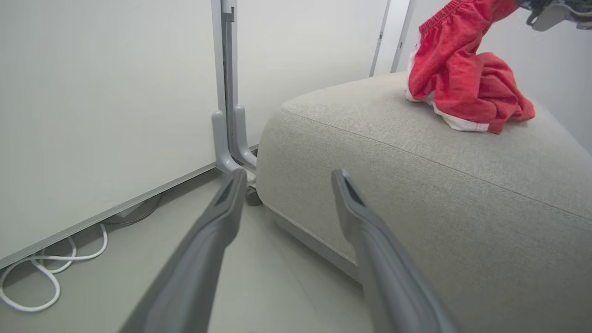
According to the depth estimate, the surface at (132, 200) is 53.8 cm from the camera.
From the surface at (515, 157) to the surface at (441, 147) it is 8.6 cm.
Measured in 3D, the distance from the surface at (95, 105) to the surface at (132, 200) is 24.2 cm.
